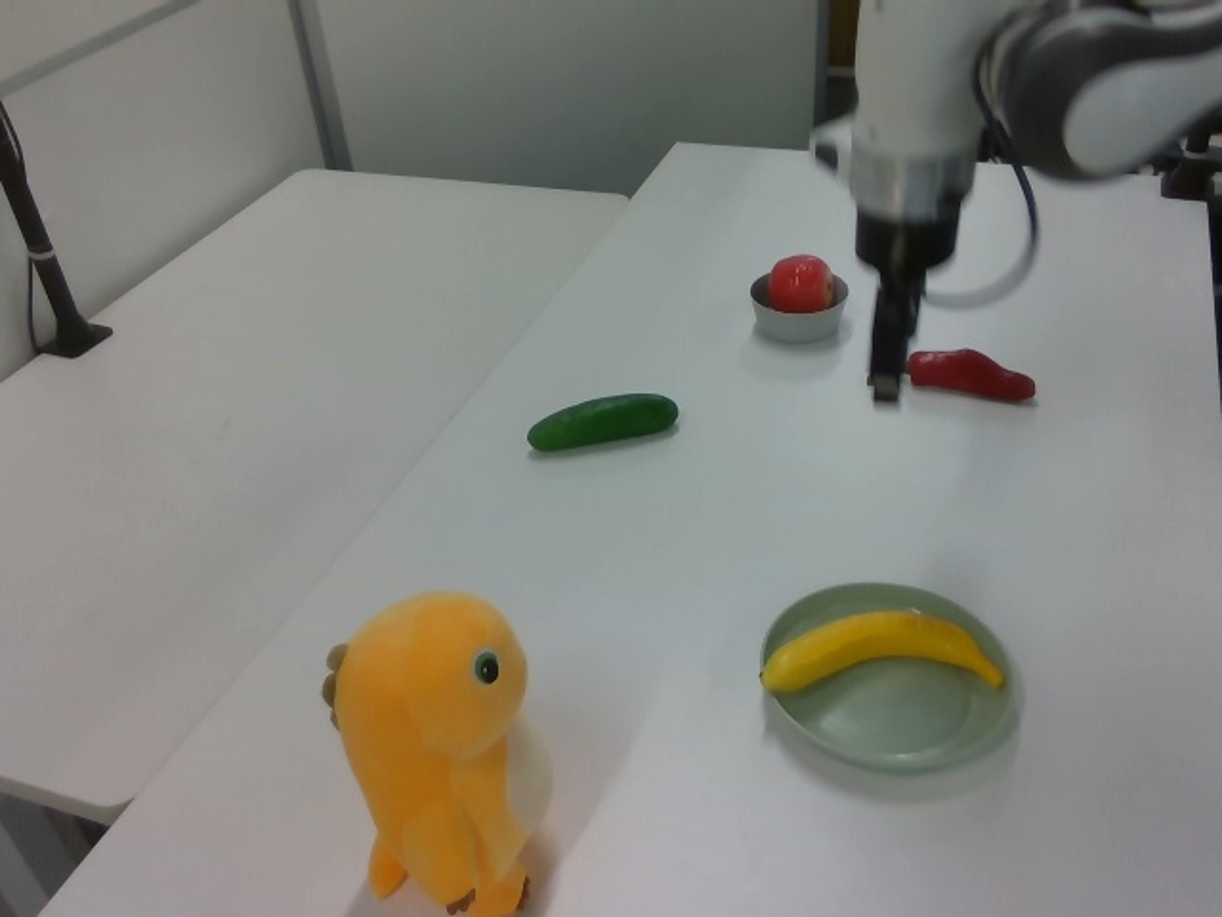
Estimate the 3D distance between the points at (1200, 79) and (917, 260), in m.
0.22
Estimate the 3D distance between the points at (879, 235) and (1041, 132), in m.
0.17
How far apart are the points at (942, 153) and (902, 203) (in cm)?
4.4
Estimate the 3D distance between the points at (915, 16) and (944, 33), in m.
0.02
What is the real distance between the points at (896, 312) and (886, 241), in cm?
5.2
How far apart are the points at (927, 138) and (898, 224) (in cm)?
8.0
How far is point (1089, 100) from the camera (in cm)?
67.8
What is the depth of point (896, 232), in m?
0.84
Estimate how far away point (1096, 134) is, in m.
0.69
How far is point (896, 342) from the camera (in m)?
0.86
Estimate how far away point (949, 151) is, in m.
0.79
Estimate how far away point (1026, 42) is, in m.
0.72
